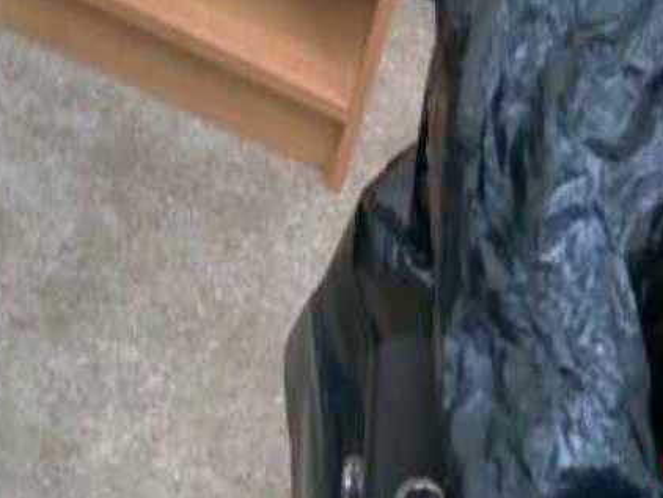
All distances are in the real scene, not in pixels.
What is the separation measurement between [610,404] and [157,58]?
0.63 m

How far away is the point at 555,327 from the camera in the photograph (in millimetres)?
92

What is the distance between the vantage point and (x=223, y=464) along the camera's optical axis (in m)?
0.52

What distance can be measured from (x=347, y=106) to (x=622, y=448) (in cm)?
57.9

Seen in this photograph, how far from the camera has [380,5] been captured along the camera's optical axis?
61.5 centimetres

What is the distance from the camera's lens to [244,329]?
0.58 m

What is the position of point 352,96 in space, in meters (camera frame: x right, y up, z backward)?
(0.020, 0.094, -0.650)

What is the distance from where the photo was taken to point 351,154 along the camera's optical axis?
26.87 inches

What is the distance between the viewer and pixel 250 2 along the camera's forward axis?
695mm

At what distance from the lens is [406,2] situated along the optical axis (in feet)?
2.99

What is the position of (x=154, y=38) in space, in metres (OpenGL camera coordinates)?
(-0.144, 0.130, -0.671)

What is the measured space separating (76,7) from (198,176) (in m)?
0.14

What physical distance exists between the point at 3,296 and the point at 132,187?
0.408ft

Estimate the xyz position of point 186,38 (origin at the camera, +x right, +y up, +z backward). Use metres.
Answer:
(-0.116, 0.127, -0.653)

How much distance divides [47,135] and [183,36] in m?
0.12

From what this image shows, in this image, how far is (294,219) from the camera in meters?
0.66

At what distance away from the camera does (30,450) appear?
0.49 m

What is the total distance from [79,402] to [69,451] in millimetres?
29
